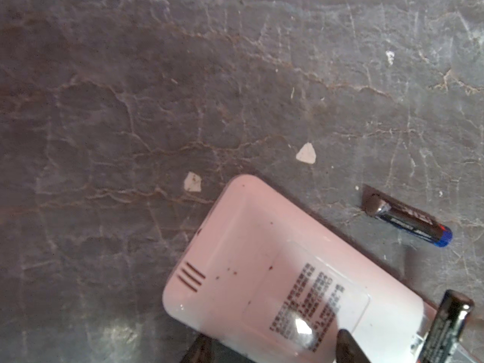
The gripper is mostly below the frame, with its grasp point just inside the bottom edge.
Query: I need the distance between the fingertips and the battery at pixel (x=461, y=310).
Result: Roughly 7.8 cm
